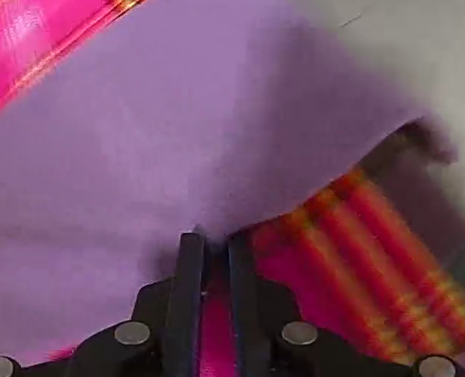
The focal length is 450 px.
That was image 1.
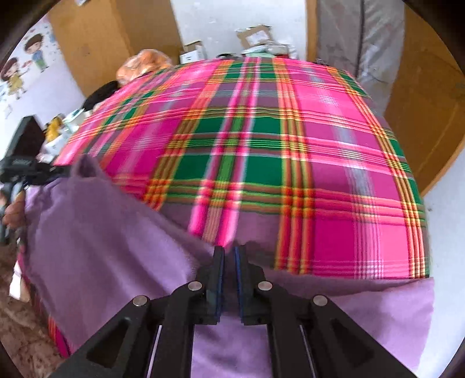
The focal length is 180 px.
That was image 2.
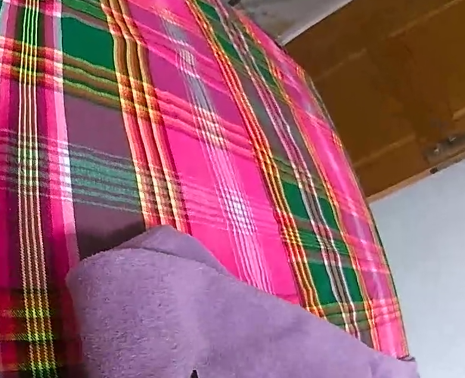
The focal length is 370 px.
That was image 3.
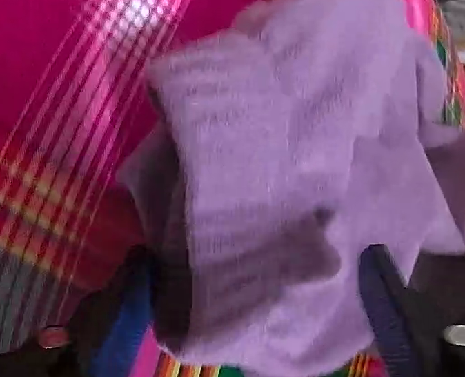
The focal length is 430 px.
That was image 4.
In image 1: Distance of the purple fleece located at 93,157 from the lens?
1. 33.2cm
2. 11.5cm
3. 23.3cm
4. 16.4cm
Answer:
4
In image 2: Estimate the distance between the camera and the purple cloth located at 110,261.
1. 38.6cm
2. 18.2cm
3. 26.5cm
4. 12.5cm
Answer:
4
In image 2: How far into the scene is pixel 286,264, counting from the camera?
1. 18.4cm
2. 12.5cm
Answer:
2
